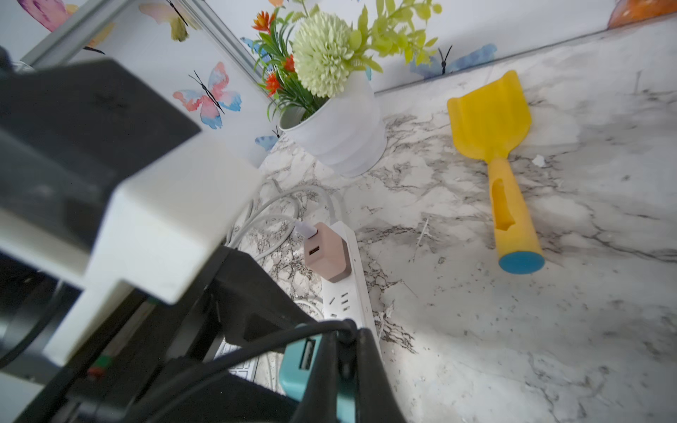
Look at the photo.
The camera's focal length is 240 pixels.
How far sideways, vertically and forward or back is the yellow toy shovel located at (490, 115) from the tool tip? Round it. 16 centimetres right, 6 centimetres up, 21 centimetres forward.
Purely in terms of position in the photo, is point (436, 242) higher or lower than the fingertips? Higher.
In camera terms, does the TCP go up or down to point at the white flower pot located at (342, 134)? Up.
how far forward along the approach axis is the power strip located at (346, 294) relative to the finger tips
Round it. 11 centimetres.
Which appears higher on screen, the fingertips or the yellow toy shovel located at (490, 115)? The yellow toy shovel located at (490, 115).
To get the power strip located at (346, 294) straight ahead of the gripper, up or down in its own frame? Down.
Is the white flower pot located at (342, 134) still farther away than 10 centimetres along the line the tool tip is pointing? Yes.
